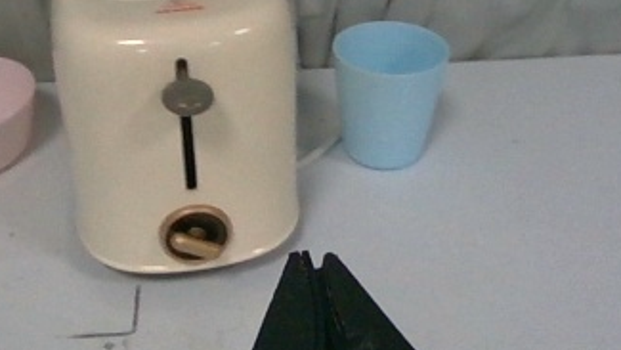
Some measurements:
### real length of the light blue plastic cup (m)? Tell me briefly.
Maybe 0.105 m.

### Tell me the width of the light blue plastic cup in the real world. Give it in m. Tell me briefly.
Close to 0.064 m.

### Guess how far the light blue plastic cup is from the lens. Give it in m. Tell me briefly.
Around 0.479 m.

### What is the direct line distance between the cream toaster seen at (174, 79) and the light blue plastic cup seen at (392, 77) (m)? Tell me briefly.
Just about 0.170 m.

